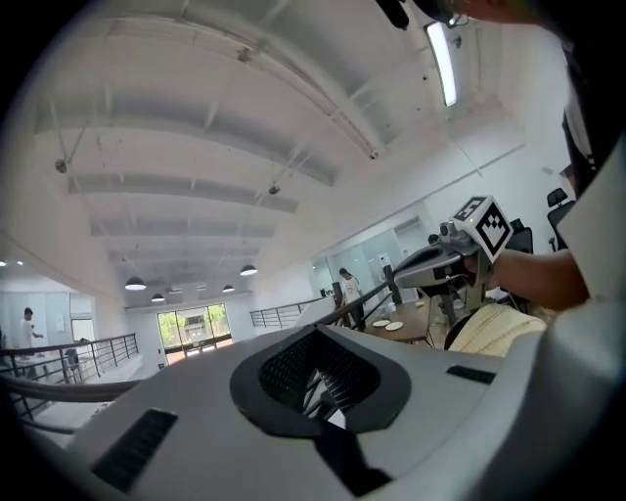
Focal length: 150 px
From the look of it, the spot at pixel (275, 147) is 231 centimetres from the camera.
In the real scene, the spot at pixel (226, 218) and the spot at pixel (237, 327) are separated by 603 centimetres, point to point.
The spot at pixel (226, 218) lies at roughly 391 centimetres from the camera.
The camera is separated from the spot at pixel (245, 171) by 268 centimetres.
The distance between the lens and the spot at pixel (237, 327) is 691 centimetres.
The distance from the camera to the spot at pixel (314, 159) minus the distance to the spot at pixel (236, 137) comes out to 94 centimetres.
